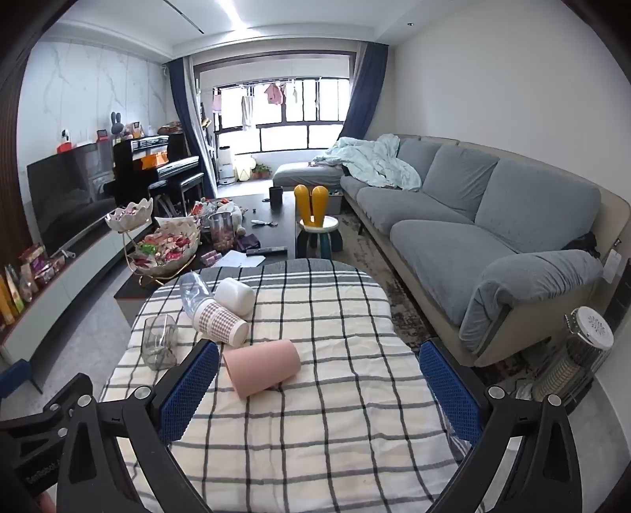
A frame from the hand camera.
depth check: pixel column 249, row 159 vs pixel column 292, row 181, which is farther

pixel column 249, row 159

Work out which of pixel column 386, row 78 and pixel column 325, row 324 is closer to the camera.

pixel column 325, row 324

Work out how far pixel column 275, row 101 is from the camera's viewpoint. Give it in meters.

3.17 metres

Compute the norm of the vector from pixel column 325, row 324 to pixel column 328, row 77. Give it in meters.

4.58 metres

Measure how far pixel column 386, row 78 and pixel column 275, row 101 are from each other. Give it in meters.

1.78 metres

